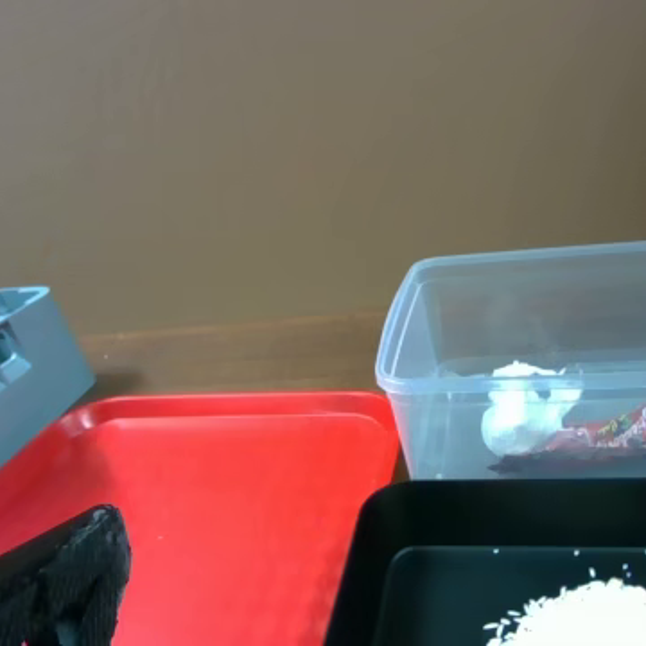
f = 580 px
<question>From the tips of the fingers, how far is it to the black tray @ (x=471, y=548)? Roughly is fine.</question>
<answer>25 cm</answer>
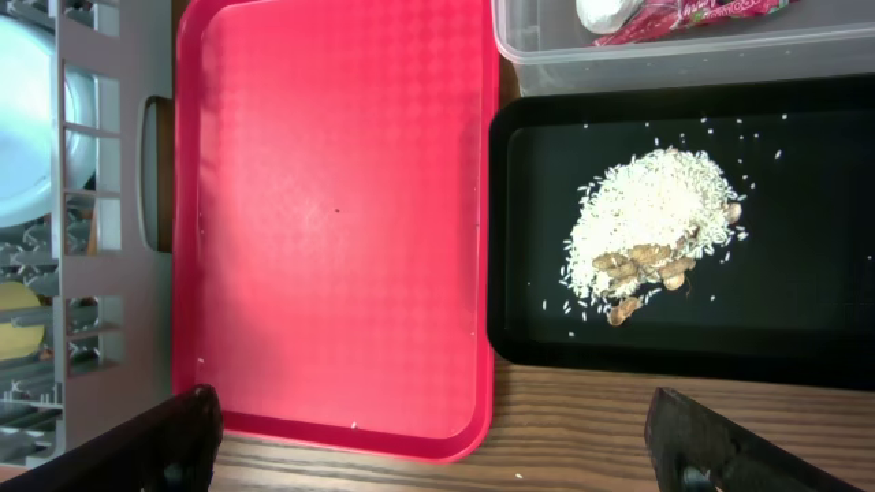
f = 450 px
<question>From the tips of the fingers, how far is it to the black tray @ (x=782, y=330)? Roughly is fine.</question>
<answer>31 cm</answer>
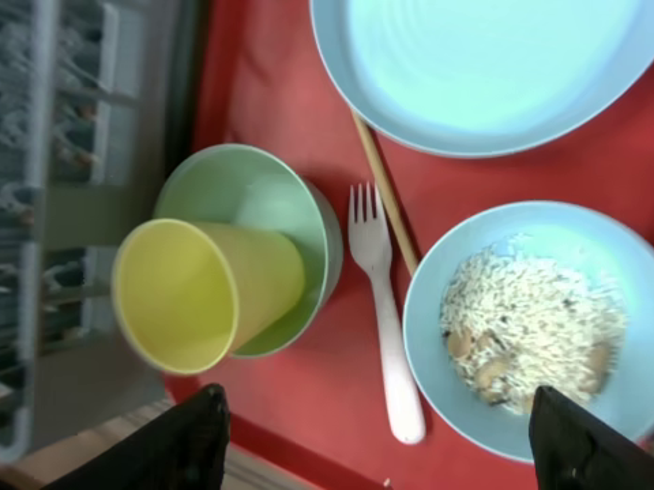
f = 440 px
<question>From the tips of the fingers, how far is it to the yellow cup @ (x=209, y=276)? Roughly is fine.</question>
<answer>18 cm</answer>
